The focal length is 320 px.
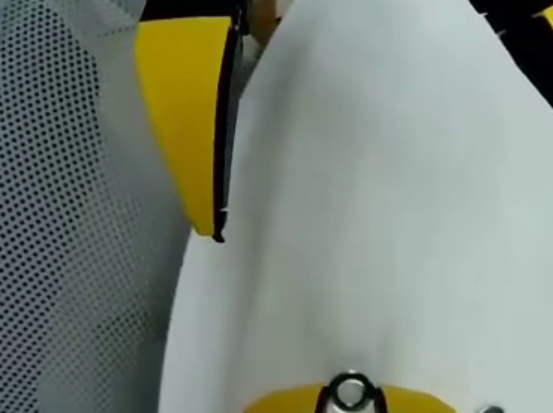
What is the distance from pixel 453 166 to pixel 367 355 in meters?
0.100

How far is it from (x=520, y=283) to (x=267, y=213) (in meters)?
0.125

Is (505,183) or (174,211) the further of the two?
(174,211)

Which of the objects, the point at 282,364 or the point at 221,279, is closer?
the point at 282,364

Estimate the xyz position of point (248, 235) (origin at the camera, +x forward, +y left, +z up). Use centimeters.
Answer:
(15.0, 1.4, -1.4)

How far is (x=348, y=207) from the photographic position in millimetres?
144

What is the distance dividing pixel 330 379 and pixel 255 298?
0.048 metres

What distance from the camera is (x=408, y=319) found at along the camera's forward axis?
0.387 feet

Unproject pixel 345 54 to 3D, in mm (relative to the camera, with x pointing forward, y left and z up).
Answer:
(186, -40, 100)

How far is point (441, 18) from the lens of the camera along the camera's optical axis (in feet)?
0.621

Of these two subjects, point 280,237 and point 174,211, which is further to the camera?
point 174,211

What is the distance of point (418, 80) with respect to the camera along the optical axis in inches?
6.56

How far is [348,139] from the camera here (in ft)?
0.520

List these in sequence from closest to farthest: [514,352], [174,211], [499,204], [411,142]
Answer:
1. [514,352]
2. [499,204]
3. [411,142]
4. [174,211]

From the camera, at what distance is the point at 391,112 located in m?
0.160

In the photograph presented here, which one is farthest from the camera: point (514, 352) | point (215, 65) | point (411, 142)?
point (411, 142)

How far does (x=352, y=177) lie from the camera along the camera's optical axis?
0.150m

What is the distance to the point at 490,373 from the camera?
9.9 centimetres

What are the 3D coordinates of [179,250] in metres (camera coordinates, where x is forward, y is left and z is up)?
(0.172, 0.055, -0.023)

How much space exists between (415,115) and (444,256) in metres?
0.079

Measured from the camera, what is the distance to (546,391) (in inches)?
3.38

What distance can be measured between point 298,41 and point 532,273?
20.1 centimetres
